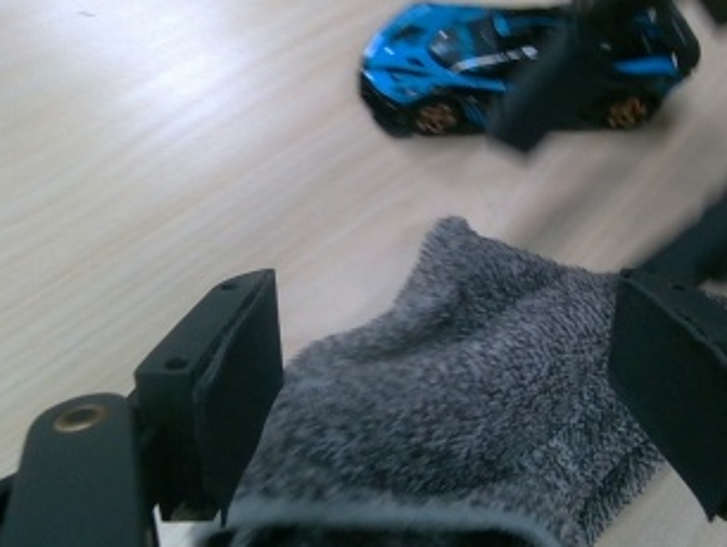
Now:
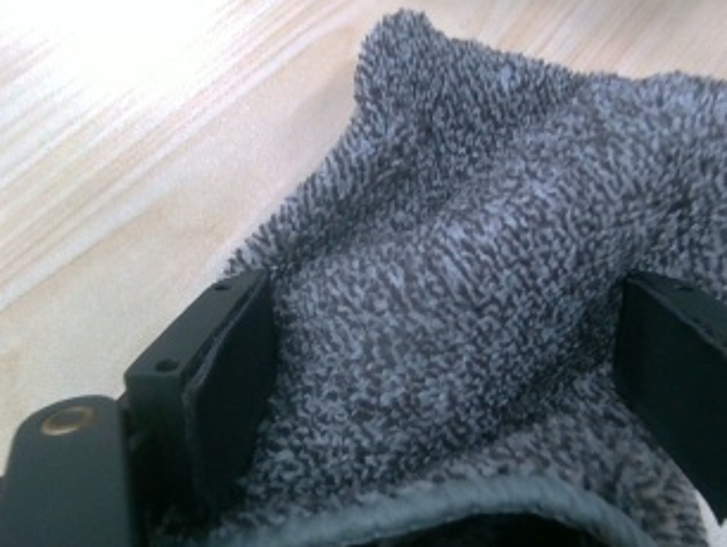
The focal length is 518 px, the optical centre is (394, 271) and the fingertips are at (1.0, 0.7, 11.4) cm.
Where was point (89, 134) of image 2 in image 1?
[206, 251]
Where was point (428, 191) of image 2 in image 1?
[458, 334]
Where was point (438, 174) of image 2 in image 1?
[466, 324]
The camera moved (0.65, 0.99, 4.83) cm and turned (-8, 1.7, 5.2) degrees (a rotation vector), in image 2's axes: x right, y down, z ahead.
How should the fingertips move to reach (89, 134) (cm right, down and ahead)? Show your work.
In image 1: (206, 251)
Lens distortion: small
Without the rotation = (206, 251) rotated by (8, -1.7, -5.2) degrees = (181, 196)
Parallax in x = 181 - 89 = 92 px
Pixels from centre = 181 - 394 = -213 px
Depth = (focal length × move right - pixels from centre × move ahead) / parallax = (518 × 0.65 - (-213) × 4.83) / 92 = (336.7 - (-1028.79)) / 92 = 1365.49 / 92 = 14.8 cm
Right of the camera = (x - centre x) × depth / focal length = (89 - 394) × 14.8 / 518 = -8.7 cm
Down from the camera = (y - centre y) × depth / focal length = (134 - 271) × 14.8 / 518 = -3.9 cm
From the fingertips = (right, down, depth) - fingertips = (-8.7, -3.9, 14.8) - (1.0, 0.7, 11.4) = (-9.7, -4.6, 3.4) cm
Would closing now pinch that exact spot? no
